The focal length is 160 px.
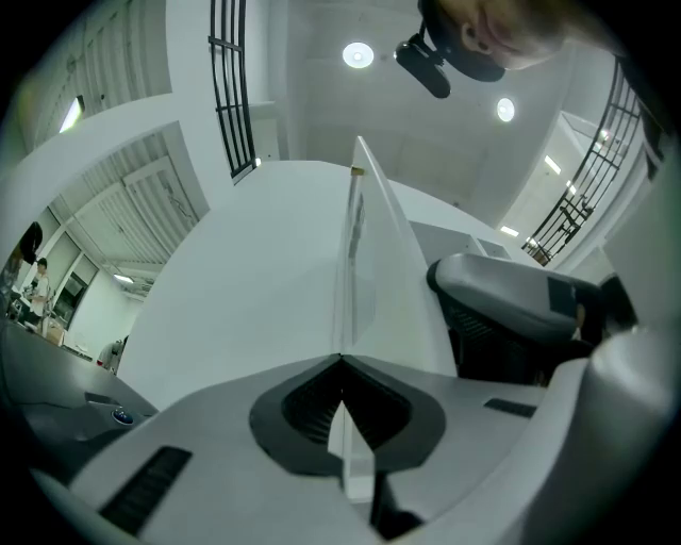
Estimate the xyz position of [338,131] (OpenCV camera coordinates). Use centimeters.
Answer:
(-3.9, -325.8, 300.9)

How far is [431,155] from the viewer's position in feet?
10.174

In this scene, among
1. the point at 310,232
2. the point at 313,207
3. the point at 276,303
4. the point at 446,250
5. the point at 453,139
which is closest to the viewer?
the point at 276,303

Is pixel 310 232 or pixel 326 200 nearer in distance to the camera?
pixel 310 232

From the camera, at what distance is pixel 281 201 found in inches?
49.32

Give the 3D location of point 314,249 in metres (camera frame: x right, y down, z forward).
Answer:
(-0.150, -0.130, 0.906)

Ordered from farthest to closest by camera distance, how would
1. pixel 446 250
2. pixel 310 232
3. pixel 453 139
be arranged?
pixel 453 139
pixel 310 232
pixel 446 250

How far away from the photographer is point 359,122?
282.6cm

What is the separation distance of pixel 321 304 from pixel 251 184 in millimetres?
1634

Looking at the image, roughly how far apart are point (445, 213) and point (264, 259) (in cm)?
172.3

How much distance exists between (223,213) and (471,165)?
202.25 inches

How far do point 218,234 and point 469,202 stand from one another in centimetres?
557.3

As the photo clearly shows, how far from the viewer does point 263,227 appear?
3.330 feet

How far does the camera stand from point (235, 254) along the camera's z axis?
2.777 ft

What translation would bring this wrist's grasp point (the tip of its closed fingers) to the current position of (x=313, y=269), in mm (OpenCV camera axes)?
(-147, -66, 704)

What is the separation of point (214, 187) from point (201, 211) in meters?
0.247

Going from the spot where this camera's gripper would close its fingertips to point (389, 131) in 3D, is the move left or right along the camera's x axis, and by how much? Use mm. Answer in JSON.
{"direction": "right", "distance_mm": 1122}

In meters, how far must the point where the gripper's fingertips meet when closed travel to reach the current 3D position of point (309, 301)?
0.615

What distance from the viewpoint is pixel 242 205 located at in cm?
120.3

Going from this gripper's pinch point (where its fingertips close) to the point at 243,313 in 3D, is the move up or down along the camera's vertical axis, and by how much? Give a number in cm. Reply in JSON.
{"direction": "down", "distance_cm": 13.1}

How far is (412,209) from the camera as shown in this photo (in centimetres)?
138.4

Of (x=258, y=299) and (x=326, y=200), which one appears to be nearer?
(x=258, y=299)

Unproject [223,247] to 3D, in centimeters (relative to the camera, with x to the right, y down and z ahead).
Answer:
(-73.5, -15.7, 87.9)

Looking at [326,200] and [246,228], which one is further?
[326,200]

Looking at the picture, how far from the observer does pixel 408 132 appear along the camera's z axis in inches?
111.65

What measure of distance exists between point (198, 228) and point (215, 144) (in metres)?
0.792

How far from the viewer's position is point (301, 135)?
3.116 m
